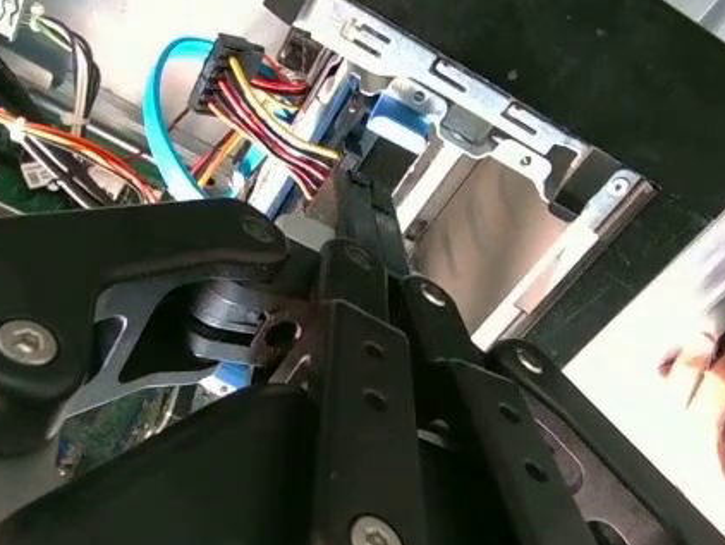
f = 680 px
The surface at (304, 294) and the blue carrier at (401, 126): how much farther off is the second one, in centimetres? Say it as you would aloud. six centimetres
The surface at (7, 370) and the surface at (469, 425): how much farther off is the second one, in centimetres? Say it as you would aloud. three centimetres
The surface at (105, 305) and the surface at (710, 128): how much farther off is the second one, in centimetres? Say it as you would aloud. eight centimetres
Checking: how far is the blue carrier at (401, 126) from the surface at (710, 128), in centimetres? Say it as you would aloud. eight centimetres
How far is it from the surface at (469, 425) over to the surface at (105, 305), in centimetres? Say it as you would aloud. five centimetres
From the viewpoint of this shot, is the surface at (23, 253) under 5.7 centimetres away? no
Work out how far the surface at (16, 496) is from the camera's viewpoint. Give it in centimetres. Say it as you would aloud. seven centimetres
